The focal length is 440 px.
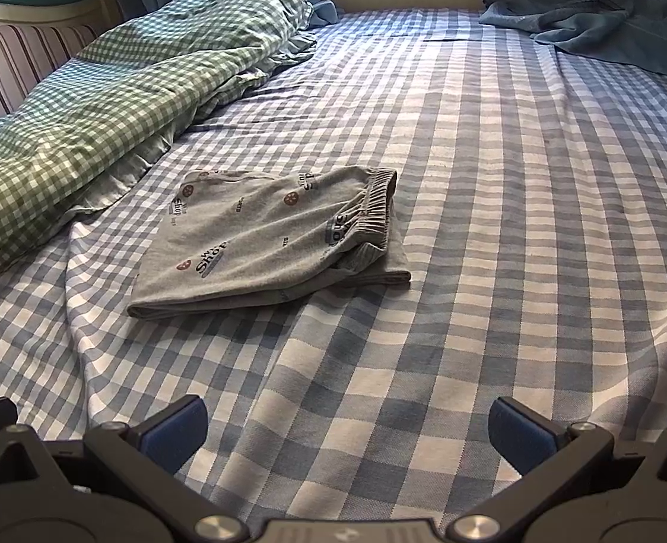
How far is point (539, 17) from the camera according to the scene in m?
0.888

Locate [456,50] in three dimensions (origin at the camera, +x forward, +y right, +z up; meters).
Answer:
(0.868, 0.268, 0.497)

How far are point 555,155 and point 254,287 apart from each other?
1.394ft

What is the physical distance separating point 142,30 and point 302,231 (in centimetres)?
85.7

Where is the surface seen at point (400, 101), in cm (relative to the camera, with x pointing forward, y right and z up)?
(69.0, 11.0, 28.3)

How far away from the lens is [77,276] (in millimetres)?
491

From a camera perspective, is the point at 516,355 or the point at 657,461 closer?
the point at 657,461

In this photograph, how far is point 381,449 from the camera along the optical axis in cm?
28.9

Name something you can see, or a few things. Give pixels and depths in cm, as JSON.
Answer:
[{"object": "folded grey printed cotton pants", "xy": [267, 244], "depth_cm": 43.6}]

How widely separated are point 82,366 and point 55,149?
15.92 inches

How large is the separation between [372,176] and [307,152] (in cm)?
18.6

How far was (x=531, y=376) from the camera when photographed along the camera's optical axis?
310 millimetres

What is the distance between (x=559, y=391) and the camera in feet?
0.971

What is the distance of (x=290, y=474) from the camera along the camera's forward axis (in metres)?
0.284

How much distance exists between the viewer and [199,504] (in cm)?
6.0

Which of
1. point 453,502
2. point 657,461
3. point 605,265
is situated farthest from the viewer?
point 605,265

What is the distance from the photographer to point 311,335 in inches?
14.02

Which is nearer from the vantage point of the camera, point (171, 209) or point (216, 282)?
point (216, 282)
